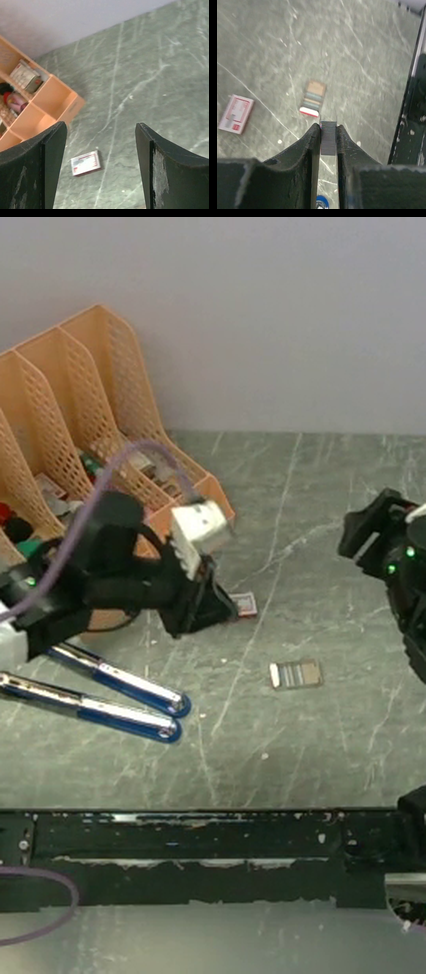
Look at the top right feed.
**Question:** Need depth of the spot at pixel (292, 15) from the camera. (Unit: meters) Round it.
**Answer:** Roughly 0.46 m

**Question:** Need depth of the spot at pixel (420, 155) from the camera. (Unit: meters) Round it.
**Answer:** Roughly 0.40 m

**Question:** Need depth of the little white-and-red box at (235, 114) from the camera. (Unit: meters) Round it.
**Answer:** Roughly 0.36 m

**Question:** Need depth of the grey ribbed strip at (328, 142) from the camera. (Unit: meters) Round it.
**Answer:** Roughly 0.13 m

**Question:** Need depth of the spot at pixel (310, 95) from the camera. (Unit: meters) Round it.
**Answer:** Roughly 0.40 m

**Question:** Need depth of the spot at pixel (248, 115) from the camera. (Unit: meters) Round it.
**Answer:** Roughly 0.37 m

